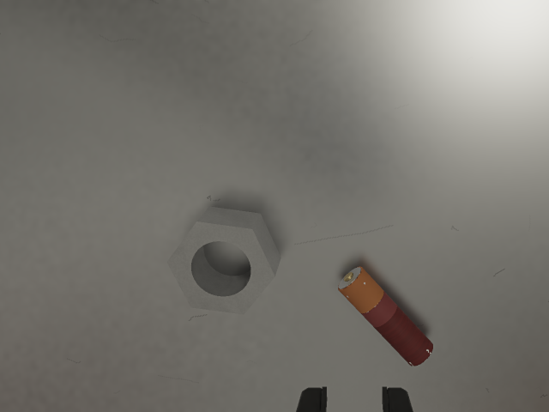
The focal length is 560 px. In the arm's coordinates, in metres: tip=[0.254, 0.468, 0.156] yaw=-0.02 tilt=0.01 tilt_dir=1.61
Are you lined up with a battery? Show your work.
Battery: pixel (385, 316)
Going straight down, the gripper lands at: (354, 249)
Error right in the image ≈ 0.013 m
Error up in the image ≈ -0.025 m
Image right, in the arm's axes = (cos(yaw), sin(yaw)) = (cos(-0.02), sin(-0.02)) = (1.000, -0.020)
Image up, in the arm's axes = (-sin(yaw), cos(yaw)) = (0.020, 1.000)
Move = error right × image right + error up × image up = 0.013 × (1.000, -0.020) + (-0.025) × (0.020, 1.000) = (0.012, -0.025) m
Target = tip + move = (0.254, 0.468) + (0.012, -0.025) = (0.266, 0.443) m
Distance to move = √(0.012² + (-0.025)²) = 0.028 m
Lined up (within 0.02 m)? 0.028 ≥ 0.02, so no
